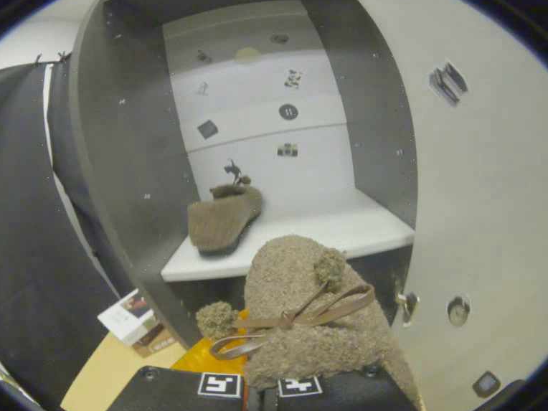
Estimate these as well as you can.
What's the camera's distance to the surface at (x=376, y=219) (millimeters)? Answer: 329 millimeters
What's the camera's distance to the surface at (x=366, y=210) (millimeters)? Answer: 370 millimeters
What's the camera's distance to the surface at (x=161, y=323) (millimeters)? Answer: 458 millimeters
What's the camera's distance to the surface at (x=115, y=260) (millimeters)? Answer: 836 millimeters
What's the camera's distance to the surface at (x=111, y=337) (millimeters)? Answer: 494 millimeters
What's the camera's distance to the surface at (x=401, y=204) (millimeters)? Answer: 310 millimeters
